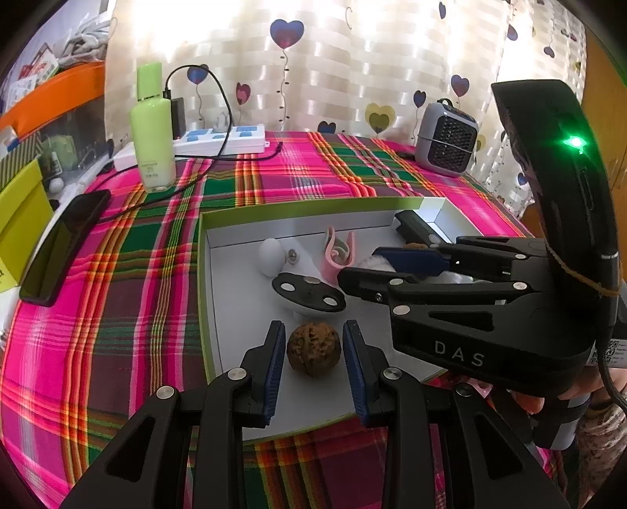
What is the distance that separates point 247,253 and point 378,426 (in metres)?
0.151

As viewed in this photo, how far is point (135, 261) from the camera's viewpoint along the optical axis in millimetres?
162

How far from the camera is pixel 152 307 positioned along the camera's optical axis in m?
0.139

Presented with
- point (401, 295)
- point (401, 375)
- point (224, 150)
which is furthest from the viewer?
point (224, 150)

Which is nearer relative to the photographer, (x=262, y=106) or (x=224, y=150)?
(x=224, y=150)

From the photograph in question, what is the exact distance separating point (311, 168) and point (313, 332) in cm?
24.7

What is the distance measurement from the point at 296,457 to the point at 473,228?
0.240m

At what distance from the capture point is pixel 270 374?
0.262ft

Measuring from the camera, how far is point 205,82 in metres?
0.342

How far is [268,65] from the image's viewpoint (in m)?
0.330

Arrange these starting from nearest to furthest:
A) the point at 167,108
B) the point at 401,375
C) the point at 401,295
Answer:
the point at 401,375, the point at 401,295, the point at 167,108

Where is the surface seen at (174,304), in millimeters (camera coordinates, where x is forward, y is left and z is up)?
(144, 94, -26)

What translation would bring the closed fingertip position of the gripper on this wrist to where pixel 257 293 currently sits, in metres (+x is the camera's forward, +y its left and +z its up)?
(0.029, 0.038, 0.017)

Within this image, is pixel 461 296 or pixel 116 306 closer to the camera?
pixel 461 296

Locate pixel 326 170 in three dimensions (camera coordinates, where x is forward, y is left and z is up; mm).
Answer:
(305, -18, 129)

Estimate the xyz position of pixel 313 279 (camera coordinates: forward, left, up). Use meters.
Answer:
(0.157, 0.000, -0.009)

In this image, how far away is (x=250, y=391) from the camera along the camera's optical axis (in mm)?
73

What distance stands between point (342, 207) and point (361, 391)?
5.99 inches

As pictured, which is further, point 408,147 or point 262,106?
point 408,147

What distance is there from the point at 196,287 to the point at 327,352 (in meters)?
0.102

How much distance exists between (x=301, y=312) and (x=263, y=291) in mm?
41

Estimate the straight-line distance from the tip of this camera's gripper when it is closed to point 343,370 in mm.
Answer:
31

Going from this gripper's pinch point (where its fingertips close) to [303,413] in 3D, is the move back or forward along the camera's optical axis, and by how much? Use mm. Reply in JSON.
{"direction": "back", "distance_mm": 19}

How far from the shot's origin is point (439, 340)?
7.2 cm

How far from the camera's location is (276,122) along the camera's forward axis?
1.405 ft

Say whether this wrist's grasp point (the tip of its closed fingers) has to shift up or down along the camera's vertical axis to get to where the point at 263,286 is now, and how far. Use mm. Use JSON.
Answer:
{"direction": "up", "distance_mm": 21}

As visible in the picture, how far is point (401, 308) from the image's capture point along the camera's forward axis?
92 mm
